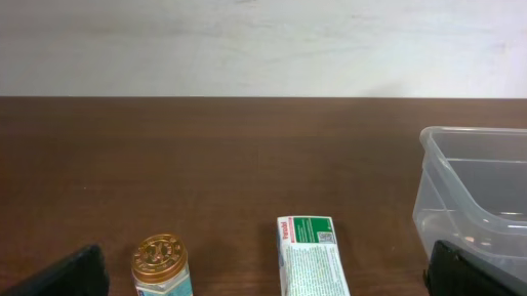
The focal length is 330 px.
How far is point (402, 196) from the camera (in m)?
0.385
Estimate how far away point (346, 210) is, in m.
0.363
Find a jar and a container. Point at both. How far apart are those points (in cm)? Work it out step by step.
Jar: at (161, 271), depth ≈ 23.7 cm
Container: at (508, 199), depth ≈ 34.2 cm
Gap in the image plane ≈ 32.6 cm
Depth gap = 34.2 - 23.7 = 10.5 cm
Total distance = sqrt(gap in the image plane^2 + depth gap^2) = sqrt(32.6^2 + 10.5^2) = 34.2 cm
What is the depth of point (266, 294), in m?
0.274
